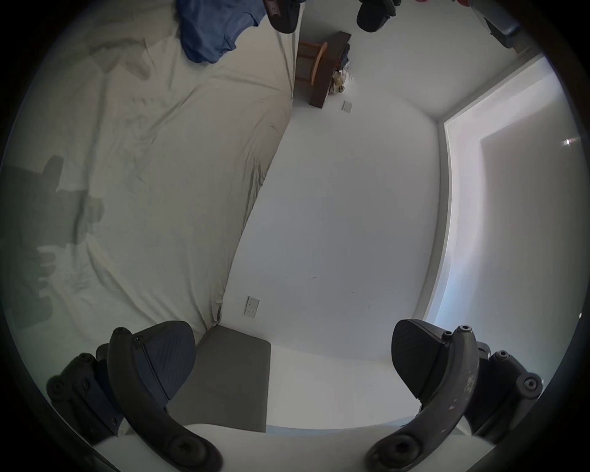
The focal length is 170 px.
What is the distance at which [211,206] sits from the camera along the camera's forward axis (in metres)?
0.67

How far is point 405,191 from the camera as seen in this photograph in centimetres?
150.1

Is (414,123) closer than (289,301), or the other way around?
(289,301)

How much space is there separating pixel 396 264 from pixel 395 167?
3.192ft

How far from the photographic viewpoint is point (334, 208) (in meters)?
1.43

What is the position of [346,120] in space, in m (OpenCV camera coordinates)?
(0.529, -1.190, 1.485)

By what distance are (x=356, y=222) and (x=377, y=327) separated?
1031mm

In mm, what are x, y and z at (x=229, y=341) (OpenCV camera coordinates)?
(-479, 772, 1072)

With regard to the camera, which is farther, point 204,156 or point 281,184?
point 281,184

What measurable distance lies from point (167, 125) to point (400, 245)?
1.79 metres

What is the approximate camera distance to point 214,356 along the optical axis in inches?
33.25

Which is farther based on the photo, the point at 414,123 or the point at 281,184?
the point at 414,123

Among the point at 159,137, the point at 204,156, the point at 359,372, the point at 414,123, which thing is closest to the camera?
the point at 159,137

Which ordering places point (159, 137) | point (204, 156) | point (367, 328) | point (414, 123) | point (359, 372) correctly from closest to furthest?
point (159, 137) → point (204, 156) → point (359, 372) → point (367, 328) → point (414, 123)

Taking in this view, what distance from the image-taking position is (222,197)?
0.75m

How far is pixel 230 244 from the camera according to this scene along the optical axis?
3.666 ft

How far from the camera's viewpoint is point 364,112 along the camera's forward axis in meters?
1.51

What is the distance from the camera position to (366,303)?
1413mm

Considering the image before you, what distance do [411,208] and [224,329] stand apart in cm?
204.4

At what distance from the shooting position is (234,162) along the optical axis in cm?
71.9

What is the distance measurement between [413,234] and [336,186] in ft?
3.02

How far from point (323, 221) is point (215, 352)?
1.26 meters

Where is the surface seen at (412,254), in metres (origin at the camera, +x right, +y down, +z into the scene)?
(1.167, 0.177, 1.479)
